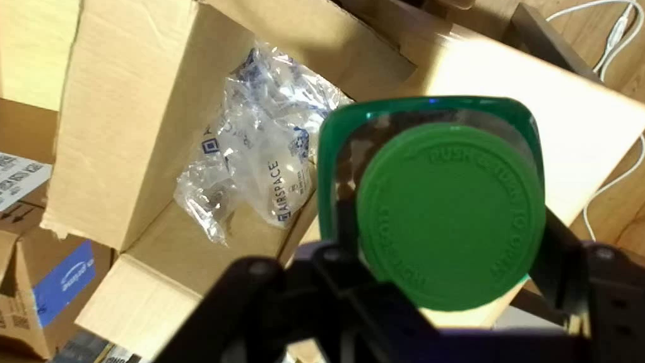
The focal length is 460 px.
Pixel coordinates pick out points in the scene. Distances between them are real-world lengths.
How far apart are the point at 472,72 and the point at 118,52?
1.315ft

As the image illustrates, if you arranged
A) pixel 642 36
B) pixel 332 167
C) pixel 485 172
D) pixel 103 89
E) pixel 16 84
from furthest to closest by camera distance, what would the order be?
pixel 642 36
pixel 16 84
pixel 103 89
pixel 332 167
pixel 485 172

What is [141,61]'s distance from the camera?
1.340 ft

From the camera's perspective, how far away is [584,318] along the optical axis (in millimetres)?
94

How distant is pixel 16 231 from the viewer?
507 mm

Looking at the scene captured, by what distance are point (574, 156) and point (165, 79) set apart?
0.508 m

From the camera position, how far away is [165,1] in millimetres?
379

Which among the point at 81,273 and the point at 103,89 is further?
the point at 81,273

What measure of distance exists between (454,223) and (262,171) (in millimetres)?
479

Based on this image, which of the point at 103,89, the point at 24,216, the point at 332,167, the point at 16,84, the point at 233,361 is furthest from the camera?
the point at 16,84

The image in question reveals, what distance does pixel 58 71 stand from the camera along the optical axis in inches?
28.48

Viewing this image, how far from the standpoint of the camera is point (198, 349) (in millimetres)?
90

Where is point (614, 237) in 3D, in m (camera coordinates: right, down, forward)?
(0.999, 0.191, 1.529)

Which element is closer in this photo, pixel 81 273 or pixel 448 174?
pixel 448 174

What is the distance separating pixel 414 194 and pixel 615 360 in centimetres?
7.0

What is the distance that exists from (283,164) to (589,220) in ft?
4.355

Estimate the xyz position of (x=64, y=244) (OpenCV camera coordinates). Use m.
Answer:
(-0.304, 0.074, 0.569)

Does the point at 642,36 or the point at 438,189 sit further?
the point at 642,36

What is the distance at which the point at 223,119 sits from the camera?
582 millimetres

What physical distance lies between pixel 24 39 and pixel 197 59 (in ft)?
1.408

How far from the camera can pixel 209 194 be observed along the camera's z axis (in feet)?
1.928

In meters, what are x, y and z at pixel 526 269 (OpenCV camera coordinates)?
(0.063, 0.027, 0.139)

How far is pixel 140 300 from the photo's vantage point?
0.557 m
